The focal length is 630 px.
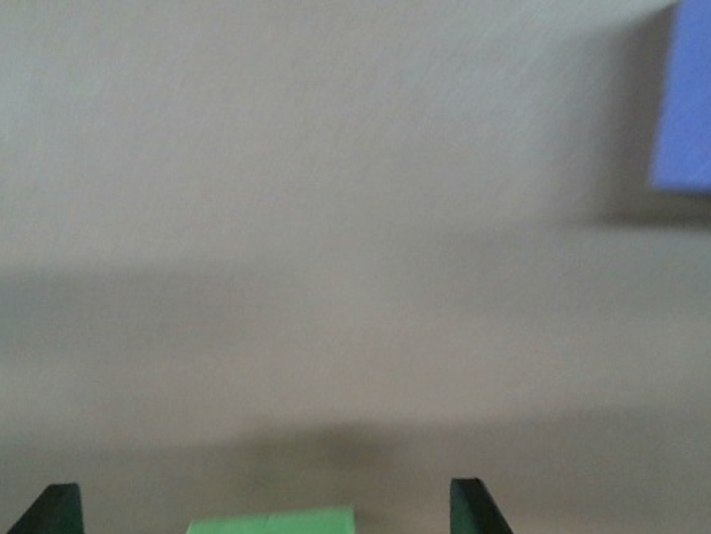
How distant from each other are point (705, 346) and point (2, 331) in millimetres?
246

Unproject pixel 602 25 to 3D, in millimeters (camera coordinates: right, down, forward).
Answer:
(78, -77, 203)

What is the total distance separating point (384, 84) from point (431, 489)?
0.142 m

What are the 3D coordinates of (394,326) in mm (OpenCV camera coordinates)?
(13, 20, 217)

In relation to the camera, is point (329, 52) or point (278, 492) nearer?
point (329, 52)

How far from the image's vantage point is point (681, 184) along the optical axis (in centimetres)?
19.1

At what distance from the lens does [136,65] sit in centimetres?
20.3

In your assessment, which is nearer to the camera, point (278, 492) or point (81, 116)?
point (81, 116)

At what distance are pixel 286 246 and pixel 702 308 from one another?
142mm

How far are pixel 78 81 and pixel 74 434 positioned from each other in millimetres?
126

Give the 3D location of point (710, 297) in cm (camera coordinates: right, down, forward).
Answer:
(11.8, 1.0, 21.7)

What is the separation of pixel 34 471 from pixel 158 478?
0.156ft

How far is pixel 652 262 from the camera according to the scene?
0.215 m

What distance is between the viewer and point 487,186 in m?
0.210

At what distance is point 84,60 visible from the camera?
0.202 meters

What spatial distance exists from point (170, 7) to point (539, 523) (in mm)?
220

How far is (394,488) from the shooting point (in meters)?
0.225

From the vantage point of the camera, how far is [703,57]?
0.602 ft

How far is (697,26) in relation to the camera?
0.189 metres

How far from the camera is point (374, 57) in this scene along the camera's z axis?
0.204 m

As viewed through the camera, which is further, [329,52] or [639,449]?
[639,449]
